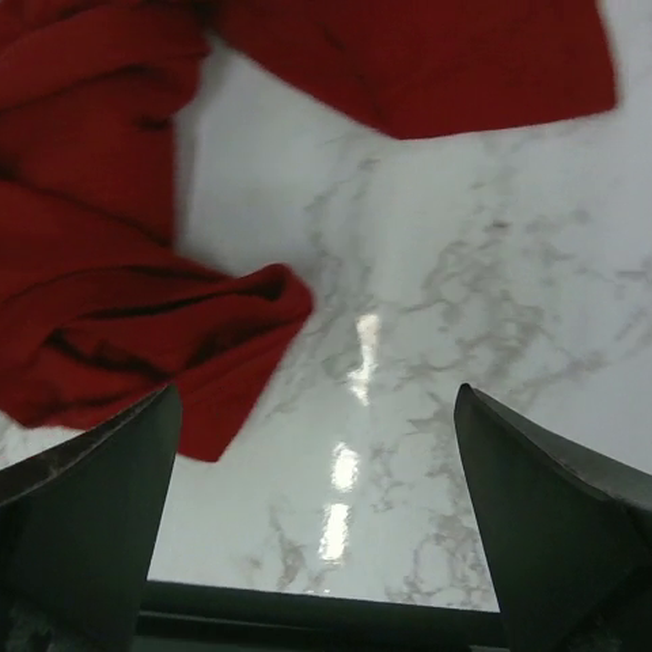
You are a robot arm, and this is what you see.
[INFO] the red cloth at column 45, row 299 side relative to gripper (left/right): left
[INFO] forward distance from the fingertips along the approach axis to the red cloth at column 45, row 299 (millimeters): 84
